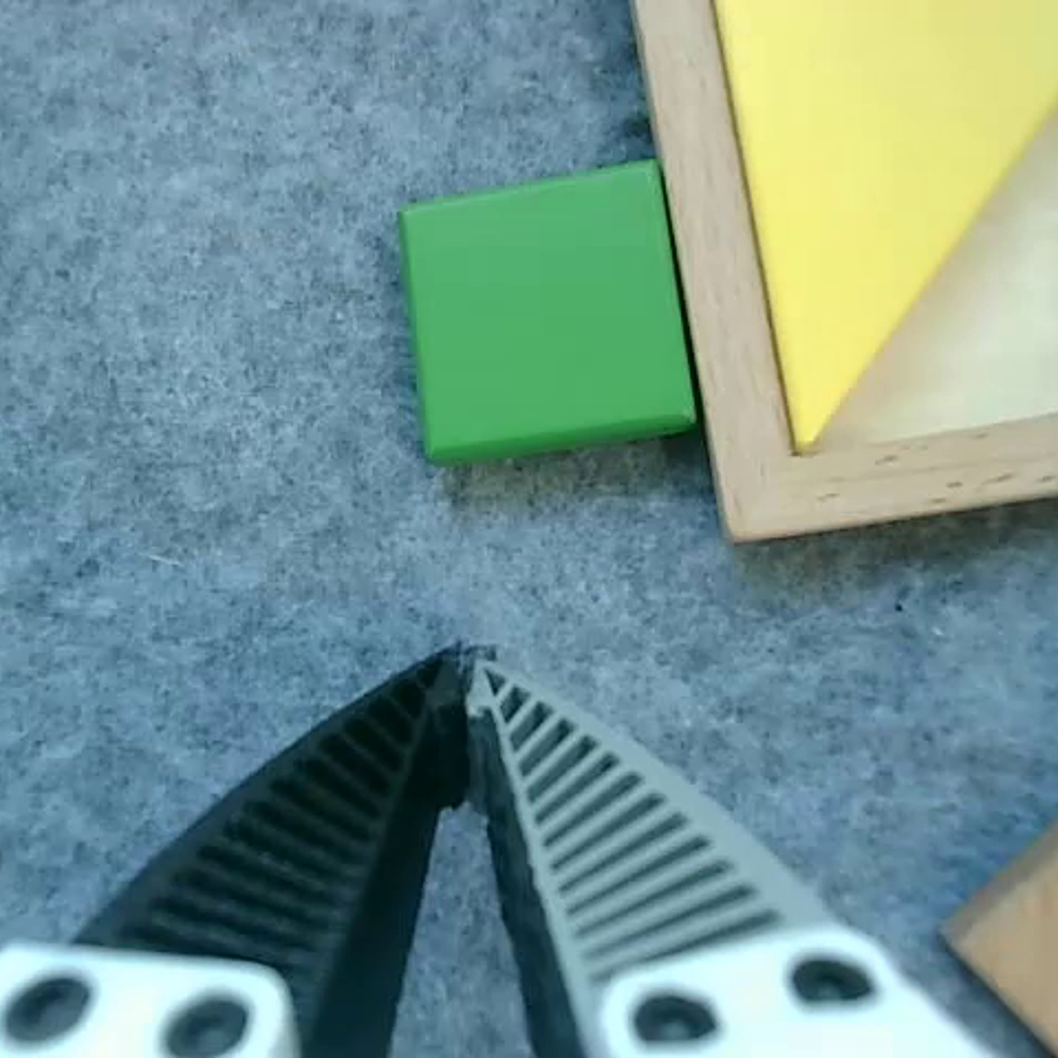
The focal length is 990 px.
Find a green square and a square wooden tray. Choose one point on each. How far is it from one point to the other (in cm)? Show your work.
Green square: at (541, 285), depth ~ 12.4 cm
Square wooden tray: at (776, 490), depth ~ 11.9 cm
Difference across the image ~ 3.8 cm
Depth difference = 12.4 - 11.9 = 0.5 cm
Straight-line distance = sqrt(difference across the image**2 + depth difference**2) = sqrt(3.8**2 + 0.5**2) = 3.8 cm
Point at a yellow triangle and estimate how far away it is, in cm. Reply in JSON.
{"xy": [884, 111], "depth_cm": 12.1}
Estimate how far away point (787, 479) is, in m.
0.119
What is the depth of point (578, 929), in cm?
8.0
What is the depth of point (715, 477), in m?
0.122
